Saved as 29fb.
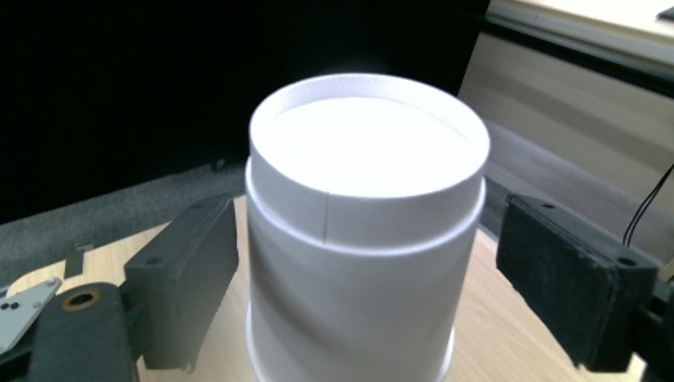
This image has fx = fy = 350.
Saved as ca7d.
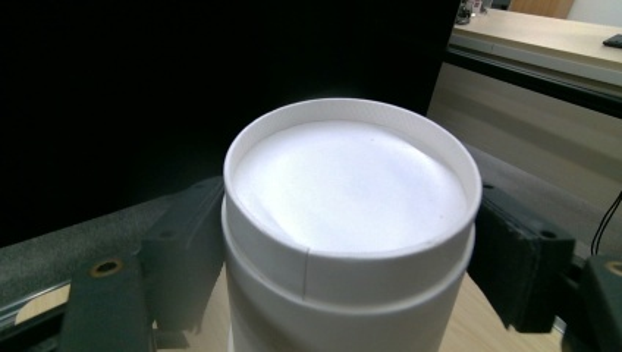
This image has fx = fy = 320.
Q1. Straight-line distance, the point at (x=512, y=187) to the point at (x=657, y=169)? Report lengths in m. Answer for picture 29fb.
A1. 0.56 meters

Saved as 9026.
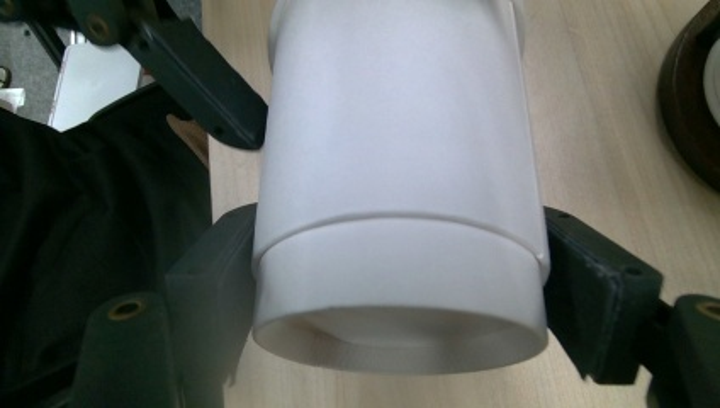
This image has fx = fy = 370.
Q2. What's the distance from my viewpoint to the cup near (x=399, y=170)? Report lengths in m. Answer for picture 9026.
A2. 0.06 meters

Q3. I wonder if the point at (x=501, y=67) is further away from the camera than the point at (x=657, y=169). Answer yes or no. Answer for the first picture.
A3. yes

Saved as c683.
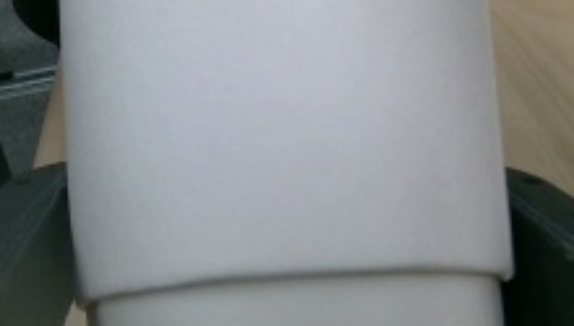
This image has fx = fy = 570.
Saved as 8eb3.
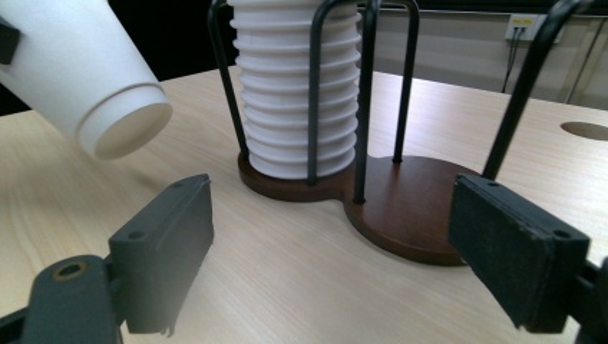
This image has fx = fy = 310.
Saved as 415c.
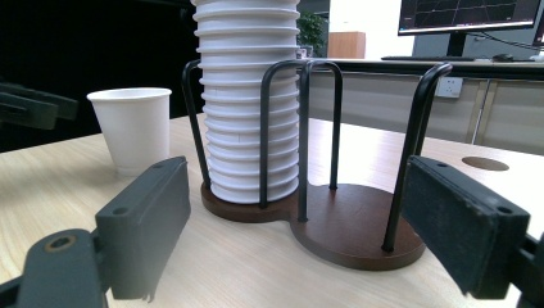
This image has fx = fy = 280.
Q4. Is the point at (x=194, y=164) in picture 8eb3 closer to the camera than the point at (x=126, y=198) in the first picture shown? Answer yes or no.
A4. yes

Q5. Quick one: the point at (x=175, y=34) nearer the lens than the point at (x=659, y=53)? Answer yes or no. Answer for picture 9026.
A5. yes

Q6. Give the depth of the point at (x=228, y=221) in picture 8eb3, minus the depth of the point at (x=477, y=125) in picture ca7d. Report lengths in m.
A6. -1.27 meters

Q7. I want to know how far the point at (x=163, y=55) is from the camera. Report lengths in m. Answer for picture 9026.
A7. 0.09 meters

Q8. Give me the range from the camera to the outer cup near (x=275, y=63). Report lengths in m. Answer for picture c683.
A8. 0.07 meters

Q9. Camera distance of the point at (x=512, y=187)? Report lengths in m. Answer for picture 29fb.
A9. 1.64 meters

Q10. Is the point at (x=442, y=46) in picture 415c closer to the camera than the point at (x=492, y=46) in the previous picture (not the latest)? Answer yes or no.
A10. no

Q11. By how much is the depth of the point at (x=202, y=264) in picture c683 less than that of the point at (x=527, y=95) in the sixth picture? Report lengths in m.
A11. 1.02 meters

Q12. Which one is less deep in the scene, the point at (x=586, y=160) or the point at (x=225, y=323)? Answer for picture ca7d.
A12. the point at (x=225, y=323)

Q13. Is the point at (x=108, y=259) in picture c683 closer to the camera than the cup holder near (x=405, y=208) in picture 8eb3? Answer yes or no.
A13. yes

